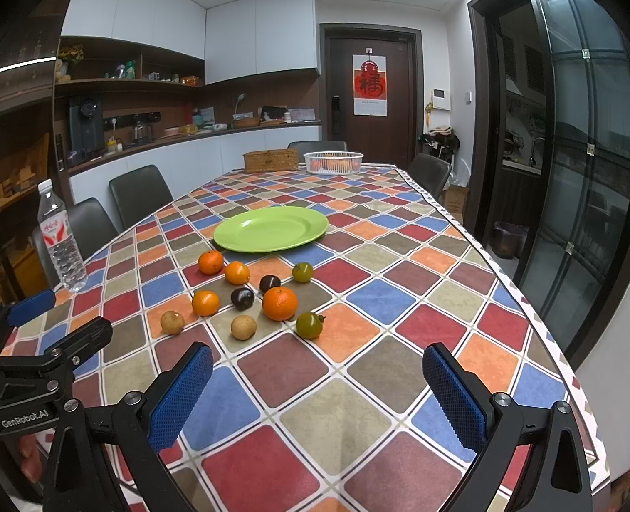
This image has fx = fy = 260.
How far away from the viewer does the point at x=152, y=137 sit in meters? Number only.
1.54
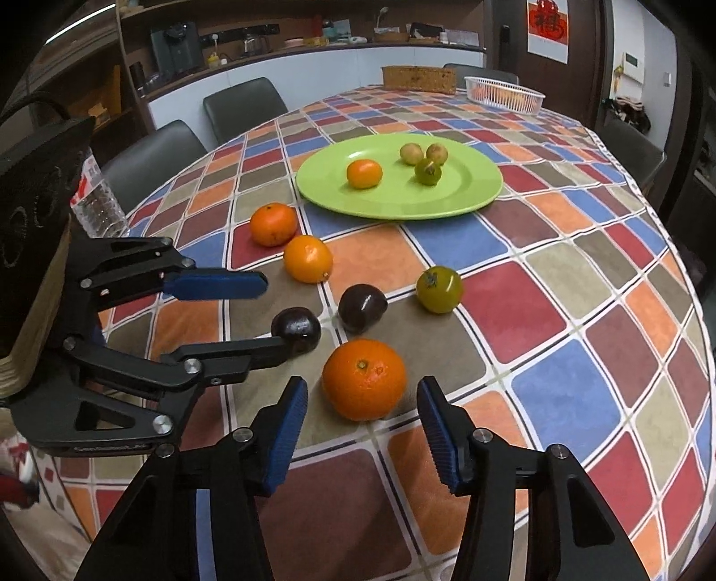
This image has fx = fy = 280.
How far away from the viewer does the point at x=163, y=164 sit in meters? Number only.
0.62
